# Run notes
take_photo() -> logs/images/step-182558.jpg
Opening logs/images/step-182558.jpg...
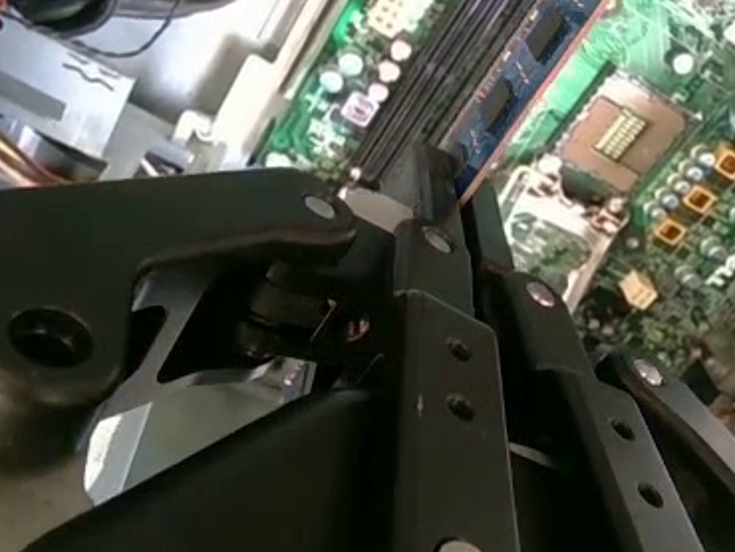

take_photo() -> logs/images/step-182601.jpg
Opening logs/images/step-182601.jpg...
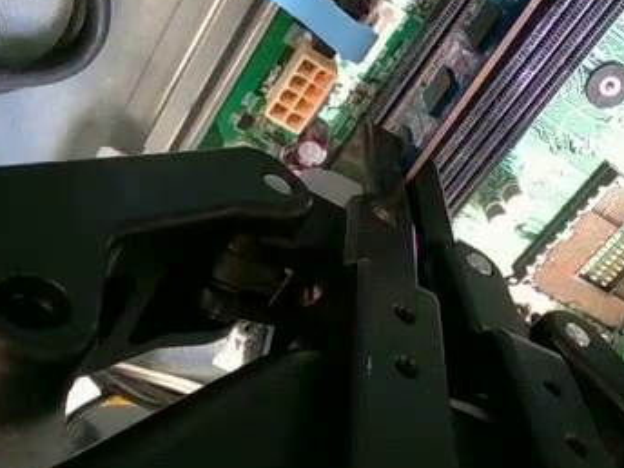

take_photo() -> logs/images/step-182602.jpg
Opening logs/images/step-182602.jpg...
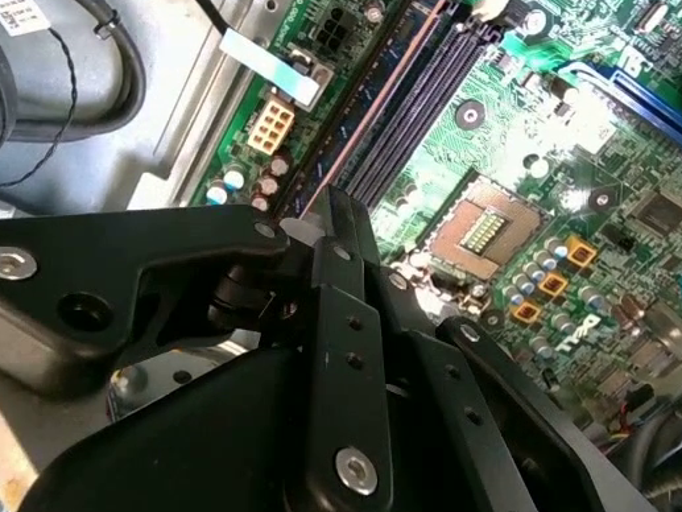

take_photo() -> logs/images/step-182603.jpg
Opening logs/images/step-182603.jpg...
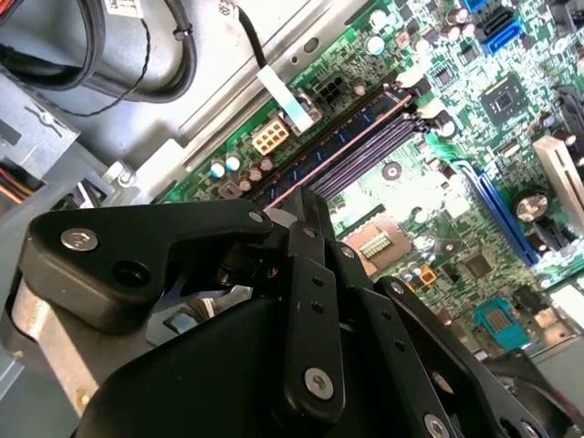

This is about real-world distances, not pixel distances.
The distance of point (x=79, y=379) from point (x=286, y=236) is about 7.1 cm.
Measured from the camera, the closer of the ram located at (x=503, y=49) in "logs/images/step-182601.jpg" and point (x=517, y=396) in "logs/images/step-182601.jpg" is point (x=517, y=396) in "logs/images/step-182601.jpg".
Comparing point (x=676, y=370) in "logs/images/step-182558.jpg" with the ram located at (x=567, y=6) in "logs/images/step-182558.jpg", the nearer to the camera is the ram located at (x=567, y=6) in "logs/images/step-182558.jpg".
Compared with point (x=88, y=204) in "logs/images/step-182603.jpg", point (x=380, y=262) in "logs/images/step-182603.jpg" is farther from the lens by 4.6 cm.
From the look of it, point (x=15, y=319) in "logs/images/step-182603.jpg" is 7.2 cm from the camera.
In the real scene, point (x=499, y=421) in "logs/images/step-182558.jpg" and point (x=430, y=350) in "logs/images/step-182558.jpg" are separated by 1.1 cm, point to point.
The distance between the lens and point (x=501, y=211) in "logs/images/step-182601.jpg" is 19.6 cm.
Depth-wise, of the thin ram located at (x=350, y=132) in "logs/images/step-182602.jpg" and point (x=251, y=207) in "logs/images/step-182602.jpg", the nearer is point (x=251, y=207) in "logs/images/step-182602.jpg".
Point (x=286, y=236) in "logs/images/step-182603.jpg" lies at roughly 11.9 cm from the camera.
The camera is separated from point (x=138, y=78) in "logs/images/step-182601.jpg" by 19.2 cm.
